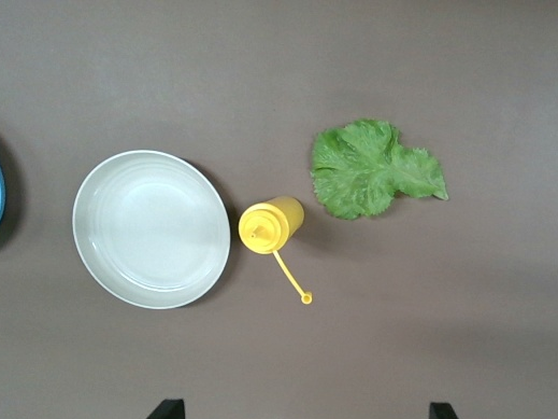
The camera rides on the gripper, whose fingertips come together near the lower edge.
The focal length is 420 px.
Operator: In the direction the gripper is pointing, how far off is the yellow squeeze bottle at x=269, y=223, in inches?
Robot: 8.8in forward.
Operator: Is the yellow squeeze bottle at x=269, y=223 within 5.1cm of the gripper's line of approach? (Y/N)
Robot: N
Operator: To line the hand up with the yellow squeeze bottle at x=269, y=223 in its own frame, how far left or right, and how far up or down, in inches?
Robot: Move 1.9in to the left and 2.7in up.
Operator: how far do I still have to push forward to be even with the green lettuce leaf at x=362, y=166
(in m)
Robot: That'd be 0.350m.
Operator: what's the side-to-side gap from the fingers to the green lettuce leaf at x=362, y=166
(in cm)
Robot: Estimate: 4.4cm to the right.
